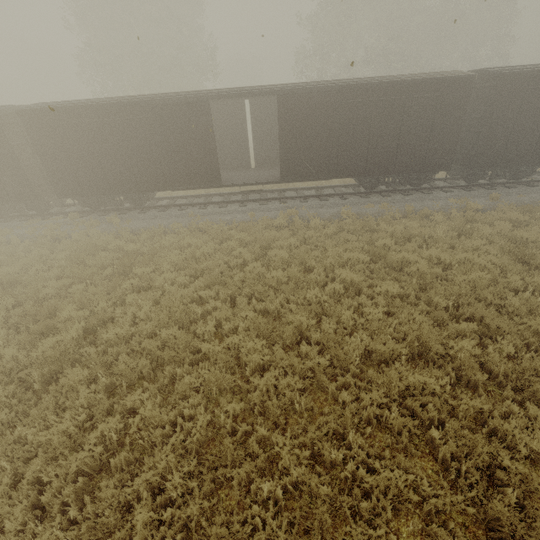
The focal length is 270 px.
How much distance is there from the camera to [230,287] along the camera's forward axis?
8.07 m

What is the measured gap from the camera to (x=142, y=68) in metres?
25.7

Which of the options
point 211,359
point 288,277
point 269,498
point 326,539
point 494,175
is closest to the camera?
point 326,539

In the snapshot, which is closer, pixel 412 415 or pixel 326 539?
pixel 326 539

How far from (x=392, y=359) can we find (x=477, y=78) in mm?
13566

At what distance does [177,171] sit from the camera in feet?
40.6

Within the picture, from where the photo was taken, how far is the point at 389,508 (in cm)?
346

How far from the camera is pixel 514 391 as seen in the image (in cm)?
515

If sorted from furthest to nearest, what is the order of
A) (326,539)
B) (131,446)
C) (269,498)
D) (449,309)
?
1. (449,309)
2. (131,446)
3. (269,498)
4. (326,539)

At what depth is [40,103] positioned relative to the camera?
11711mm

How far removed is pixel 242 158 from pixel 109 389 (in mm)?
13178

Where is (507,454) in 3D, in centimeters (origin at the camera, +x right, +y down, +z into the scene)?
(350, 271, 397)

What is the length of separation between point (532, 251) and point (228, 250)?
32.9ft

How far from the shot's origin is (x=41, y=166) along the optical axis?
13266 mm

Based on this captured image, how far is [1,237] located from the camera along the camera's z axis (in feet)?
41.8

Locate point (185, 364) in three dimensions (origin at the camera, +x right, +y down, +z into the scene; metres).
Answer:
(-1.78, 1.99, 5.66)

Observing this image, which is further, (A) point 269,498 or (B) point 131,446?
(B) point 131,446

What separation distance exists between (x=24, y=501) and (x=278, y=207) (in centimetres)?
1216

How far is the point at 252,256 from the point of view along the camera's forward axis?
976cm

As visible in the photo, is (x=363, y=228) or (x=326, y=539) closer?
(x=326, y=539)
